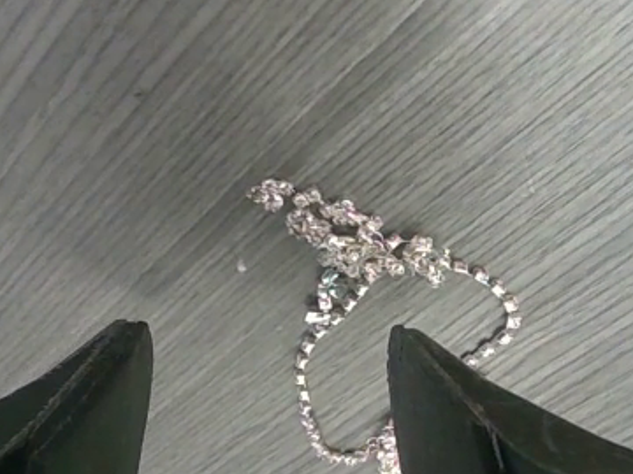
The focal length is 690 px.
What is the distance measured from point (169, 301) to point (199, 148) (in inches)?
1.57

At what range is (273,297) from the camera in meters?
0.159

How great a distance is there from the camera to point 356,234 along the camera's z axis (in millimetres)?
150

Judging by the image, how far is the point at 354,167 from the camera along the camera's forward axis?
0.142 m

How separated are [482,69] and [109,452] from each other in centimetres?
9.5

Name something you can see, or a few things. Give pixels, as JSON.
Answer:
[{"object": "silvery chain", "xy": [361, 241]}]

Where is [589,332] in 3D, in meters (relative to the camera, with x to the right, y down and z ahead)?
(0.063, 0.022, 0.163)

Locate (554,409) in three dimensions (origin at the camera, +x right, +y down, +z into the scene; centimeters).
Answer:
(6.0, 4.4, 17.5)

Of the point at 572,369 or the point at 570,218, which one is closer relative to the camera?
the point at 570,218

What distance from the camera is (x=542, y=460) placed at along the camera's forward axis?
0.246ft

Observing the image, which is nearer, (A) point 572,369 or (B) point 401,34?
(B) point 401,34

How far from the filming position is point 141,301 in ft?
0.525

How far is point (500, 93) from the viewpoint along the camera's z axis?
134mm

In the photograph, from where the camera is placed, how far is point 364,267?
15.3cm

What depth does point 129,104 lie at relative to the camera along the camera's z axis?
0.445ft

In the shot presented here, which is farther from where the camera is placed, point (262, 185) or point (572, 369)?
point (572, 369)

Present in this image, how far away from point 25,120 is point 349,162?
66mm

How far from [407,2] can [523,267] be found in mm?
64
